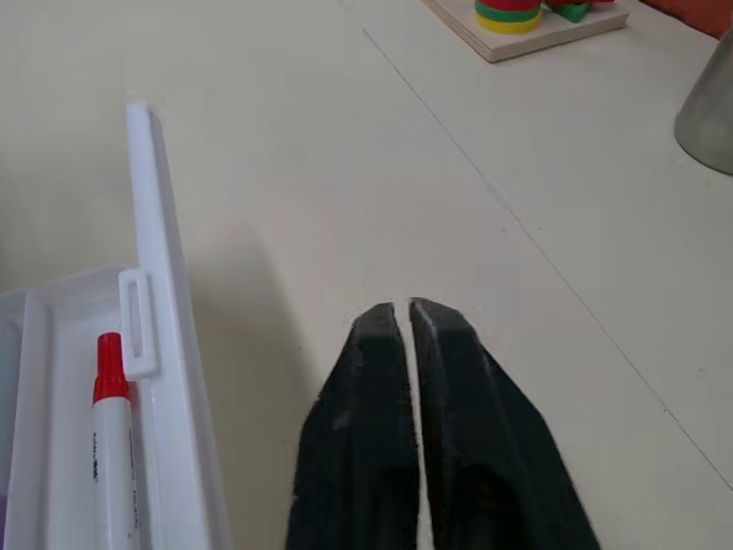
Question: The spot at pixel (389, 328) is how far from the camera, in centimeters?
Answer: 8.2 cm

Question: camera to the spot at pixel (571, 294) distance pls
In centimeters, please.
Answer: 24.4 cm

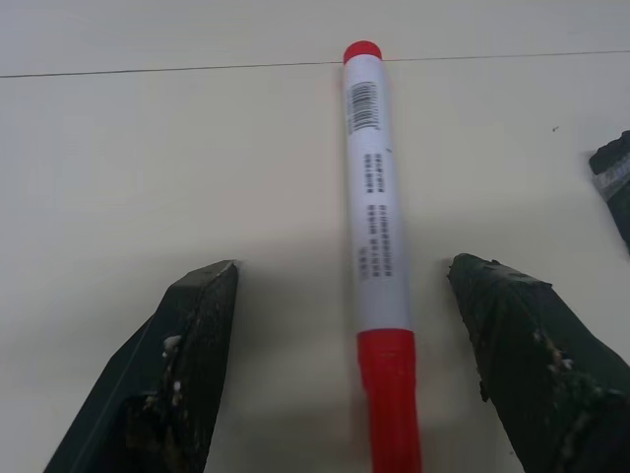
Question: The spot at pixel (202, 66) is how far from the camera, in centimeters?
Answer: 14.0 cm

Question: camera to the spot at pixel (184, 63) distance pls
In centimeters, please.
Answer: 14.1 cm

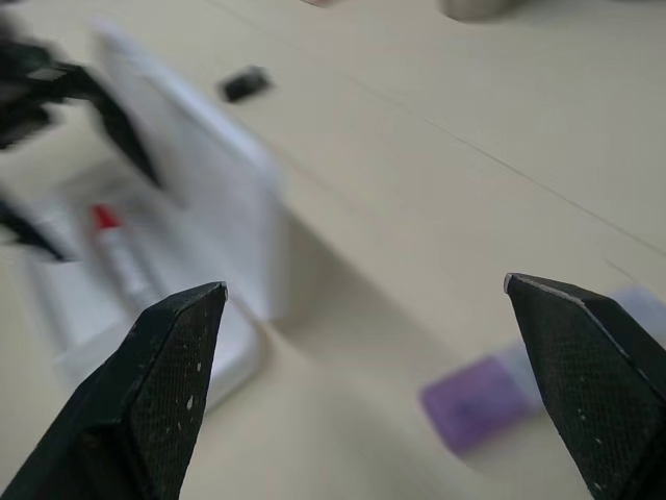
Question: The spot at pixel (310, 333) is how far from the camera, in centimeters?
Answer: 20.9 cm

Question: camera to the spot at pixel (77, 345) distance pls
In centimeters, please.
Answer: 21.8 cm

